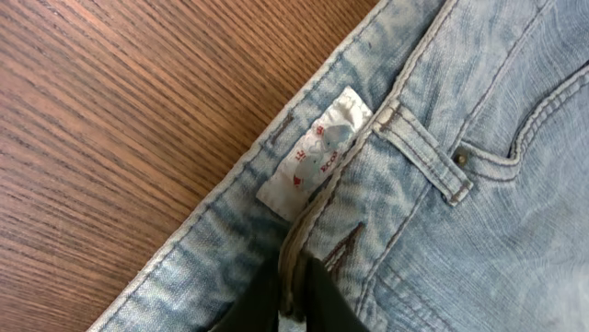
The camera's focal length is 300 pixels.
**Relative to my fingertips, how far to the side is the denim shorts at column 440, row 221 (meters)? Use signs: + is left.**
-0.072

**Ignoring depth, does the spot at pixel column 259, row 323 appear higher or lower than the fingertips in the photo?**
lower

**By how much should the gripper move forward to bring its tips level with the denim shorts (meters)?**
0.049

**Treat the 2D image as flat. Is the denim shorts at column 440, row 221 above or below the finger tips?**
above

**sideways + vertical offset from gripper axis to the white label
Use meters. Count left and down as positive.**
[-0.006, -0.021]

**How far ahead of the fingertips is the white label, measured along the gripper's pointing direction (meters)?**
0.034

